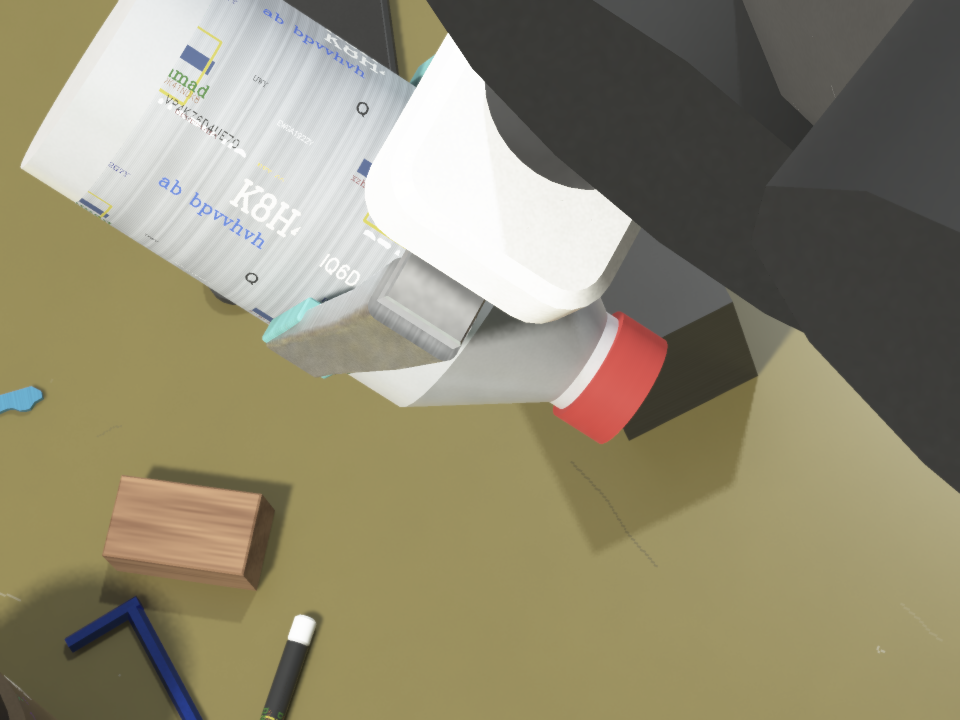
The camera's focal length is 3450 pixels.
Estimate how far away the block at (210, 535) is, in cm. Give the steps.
True span ≈ 5.2 cm
Edge pixels: (110, 521), (266, 543)
Span in the image = sqrt((266 - 110)^2 + (543 - 521)^2) = 158 px
Depth = focal length * true span / span in the image = 3450 * 5.2 / 158 = 113.5 cm
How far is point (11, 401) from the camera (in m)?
1.18
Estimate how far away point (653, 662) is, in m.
1.10
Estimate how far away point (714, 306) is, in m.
1.07
